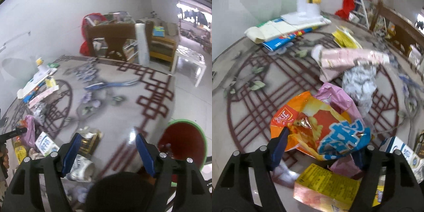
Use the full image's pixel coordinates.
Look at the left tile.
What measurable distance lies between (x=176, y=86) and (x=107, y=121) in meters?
1.44

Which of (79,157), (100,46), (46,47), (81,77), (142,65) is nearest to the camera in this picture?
(79,157)

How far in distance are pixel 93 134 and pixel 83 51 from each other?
96.7 cm

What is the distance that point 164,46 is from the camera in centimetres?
126.3

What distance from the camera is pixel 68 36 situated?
0.74 m

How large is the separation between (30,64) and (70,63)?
38.7cm

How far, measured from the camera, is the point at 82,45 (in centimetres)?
89.5

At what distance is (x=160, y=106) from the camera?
269mm

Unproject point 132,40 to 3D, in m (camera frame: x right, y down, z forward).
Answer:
(0.122, -0.314, 0.392)

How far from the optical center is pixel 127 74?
1.272 ft

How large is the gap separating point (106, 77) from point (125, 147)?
288mm

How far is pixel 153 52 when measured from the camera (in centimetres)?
145.7

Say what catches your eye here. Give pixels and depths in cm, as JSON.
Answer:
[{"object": "crushed can", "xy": [82, 168], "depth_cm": 16.3}]

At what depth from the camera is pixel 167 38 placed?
1.07 metres

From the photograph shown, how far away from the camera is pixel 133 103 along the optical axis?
29.7 cm

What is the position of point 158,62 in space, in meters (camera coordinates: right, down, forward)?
(1.012, -0.866, 1.631)

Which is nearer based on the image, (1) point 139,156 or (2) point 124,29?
(1) point 139,156

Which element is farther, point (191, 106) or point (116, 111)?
point (191, 106)
